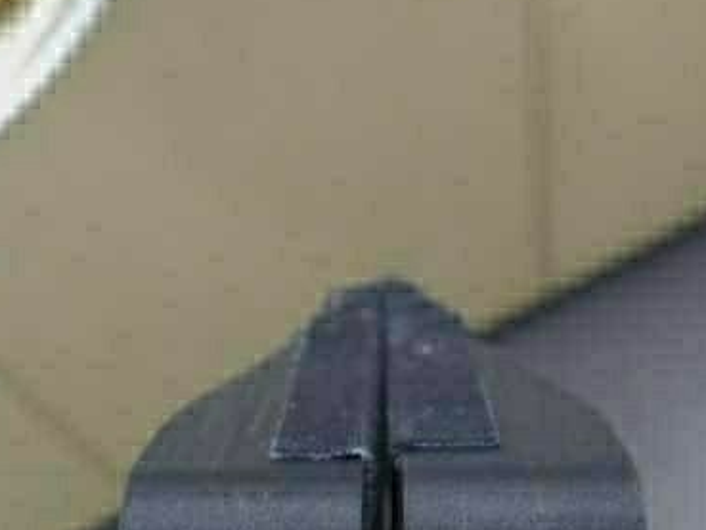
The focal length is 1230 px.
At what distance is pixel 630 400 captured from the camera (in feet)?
4.125

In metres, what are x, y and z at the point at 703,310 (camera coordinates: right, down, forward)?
(0.371, 0.049, 1.284)

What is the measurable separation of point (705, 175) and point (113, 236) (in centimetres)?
53.8

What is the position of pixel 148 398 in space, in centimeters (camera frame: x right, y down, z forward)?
(-17.6, 11.5, 107.3)

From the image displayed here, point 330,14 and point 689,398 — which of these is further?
point 689,398

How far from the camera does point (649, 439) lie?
48.72 inches

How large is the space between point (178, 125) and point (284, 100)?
0.066 meters

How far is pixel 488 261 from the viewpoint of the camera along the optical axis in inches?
42.83

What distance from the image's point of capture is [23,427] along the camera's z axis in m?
1.018

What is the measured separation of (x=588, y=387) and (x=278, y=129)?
60.0 cm

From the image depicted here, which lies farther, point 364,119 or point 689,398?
point 689,398

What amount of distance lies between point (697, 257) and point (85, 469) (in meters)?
0.667

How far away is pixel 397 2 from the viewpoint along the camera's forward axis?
0.722m

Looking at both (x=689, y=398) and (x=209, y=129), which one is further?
(x=689, y=398)

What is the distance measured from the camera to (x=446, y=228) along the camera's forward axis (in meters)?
1.009

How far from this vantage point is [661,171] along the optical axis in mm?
1052

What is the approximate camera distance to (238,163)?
808 millimetres

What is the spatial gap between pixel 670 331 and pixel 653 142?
336 mm

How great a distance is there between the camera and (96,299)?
35.36 inches

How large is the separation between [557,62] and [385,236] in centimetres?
20.8

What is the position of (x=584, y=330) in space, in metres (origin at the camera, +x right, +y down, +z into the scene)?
(0.246, 0.069, 1.297)
